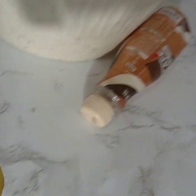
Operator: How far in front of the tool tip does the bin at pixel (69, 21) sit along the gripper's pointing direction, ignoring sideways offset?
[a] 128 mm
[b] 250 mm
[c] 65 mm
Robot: a
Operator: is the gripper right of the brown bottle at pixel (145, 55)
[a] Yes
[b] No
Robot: b
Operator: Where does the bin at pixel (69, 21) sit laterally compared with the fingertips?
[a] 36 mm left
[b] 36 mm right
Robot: a
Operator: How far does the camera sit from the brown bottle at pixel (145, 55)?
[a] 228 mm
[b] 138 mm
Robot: a
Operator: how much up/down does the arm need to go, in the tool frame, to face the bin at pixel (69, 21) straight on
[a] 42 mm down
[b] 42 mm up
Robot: b
